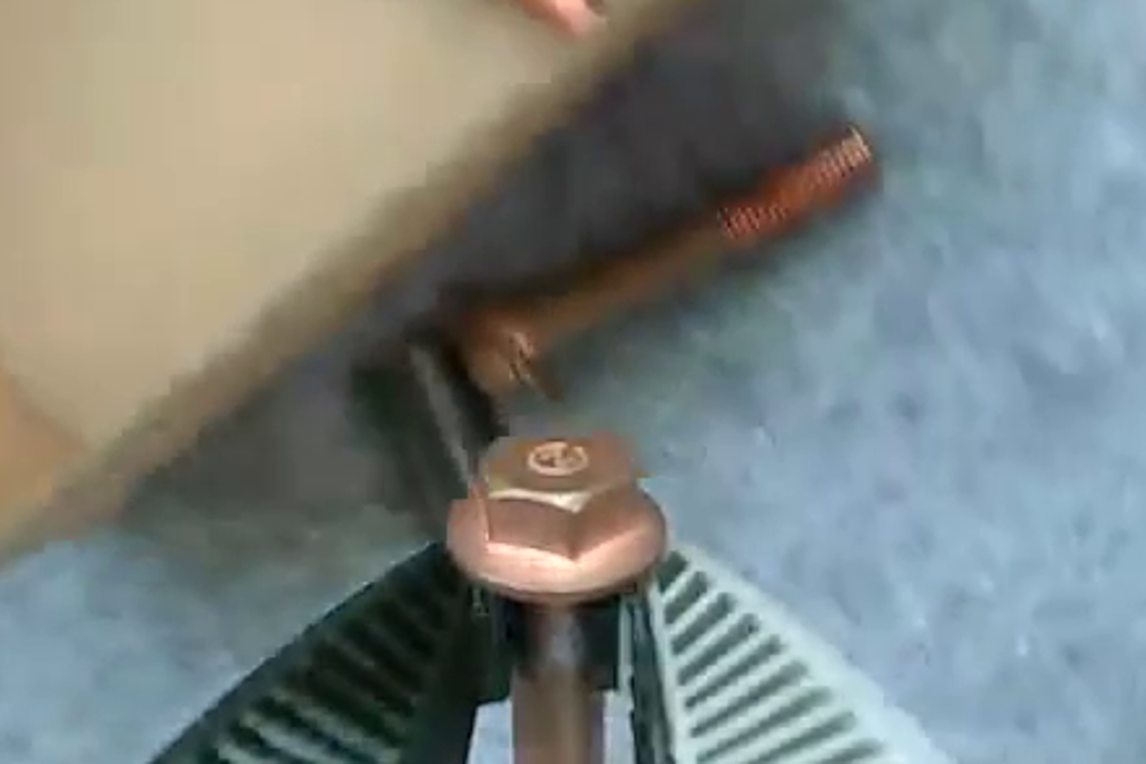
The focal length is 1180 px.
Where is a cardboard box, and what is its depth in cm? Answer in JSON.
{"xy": [120, 100], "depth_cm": 18.9}
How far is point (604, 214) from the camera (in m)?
0.188
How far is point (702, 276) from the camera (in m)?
0.188
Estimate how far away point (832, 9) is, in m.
0.180
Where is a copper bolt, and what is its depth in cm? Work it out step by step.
Location: (502, 341)
Edge pixels: (468, 365), (876, 169)
Size in pixels = √((876 - 468)² + (365 - 169)²) = 453 px
Physical size ≈ 7.0 cm
Distance = focal length × physical size / size in pixels = 1180 × 7.0 / 453 = 18.2 cm
